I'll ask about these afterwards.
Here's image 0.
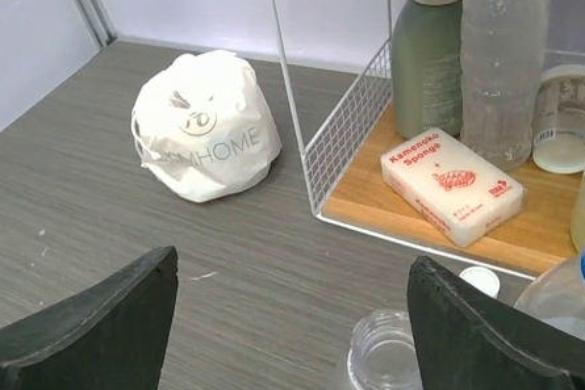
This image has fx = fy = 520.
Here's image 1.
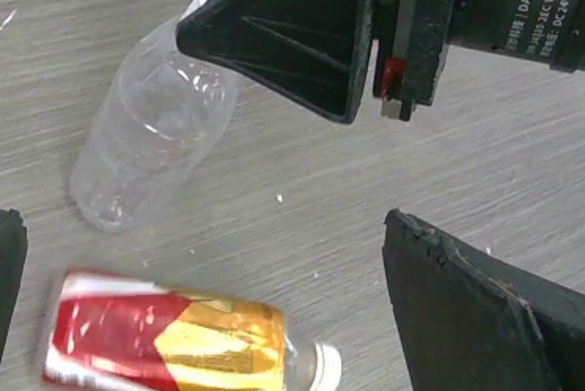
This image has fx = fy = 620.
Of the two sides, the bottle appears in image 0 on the right.
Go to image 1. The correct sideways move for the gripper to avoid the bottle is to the right.
